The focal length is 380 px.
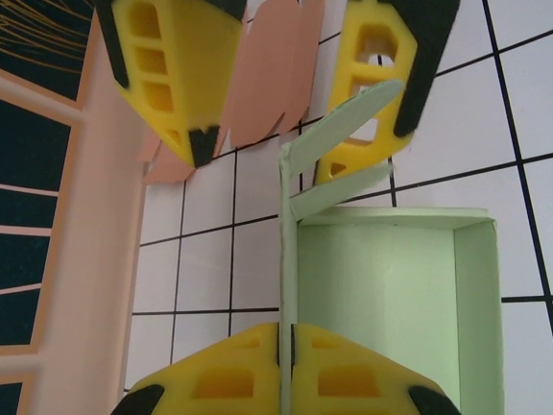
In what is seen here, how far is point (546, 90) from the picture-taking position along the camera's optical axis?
281mm

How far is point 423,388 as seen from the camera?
0.062 meters

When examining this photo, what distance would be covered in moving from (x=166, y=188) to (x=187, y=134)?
0.459 m

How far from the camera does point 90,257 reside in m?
0.554

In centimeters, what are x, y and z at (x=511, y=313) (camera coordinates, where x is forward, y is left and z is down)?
(26.2, -16.4, 7.4)

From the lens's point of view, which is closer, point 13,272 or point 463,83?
point 463,83

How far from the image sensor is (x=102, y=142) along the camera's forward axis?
1.980 feet

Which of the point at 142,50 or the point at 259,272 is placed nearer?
the point at 142,50

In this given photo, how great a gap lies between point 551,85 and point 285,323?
12.29 inches

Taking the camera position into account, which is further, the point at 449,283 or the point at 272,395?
the point at 449,283

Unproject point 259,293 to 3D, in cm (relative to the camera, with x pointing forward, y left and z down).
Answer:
(41.0, 1.8, 9.2)

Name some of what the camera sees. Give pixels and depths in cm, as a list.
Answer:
- green paper box (390, 290): 21.8 cm

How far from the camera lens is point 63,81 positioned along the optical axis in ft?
1.885

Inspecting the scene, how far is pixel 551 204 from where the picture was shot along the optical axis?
0.261 metres

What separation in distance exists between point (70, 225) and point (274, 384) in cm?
56.1

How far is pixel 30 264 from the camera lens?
494mm

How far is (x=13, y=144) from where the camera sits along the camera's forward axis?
506 millimetres

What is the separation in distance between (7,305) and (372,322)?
464 millimetres
